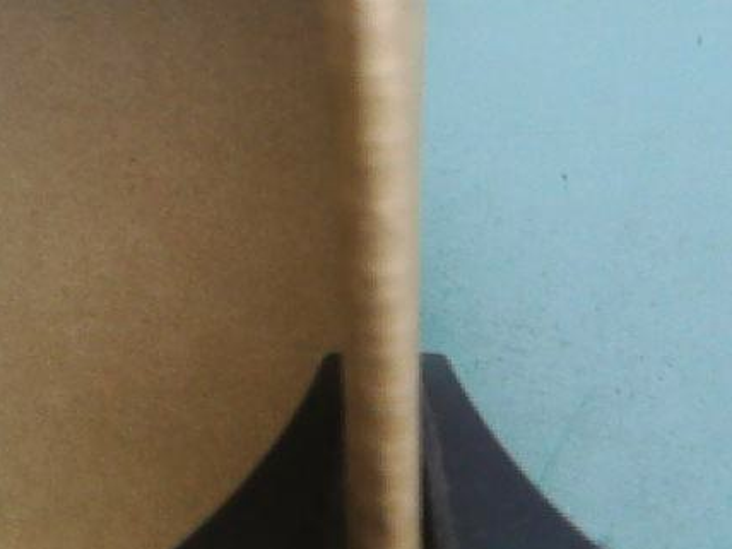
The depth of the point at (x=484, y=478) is 8.8 centimeters.
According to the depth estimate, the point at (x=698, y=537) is 33.1 centimeters from the camera.
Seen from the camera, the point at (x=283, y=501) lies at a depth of 8.4 centimeters.
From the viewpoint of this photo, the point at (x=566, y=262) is 35.3 centimeters away.
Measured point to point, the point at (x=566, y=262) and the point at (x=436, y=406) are 25.9 centimeters apart.
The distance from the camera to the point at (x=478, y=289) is 35.2 centimeters.
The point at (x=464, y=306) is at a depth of 35.1 centimeters.
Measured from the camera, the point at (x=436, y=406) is 10.6 centimeters away.
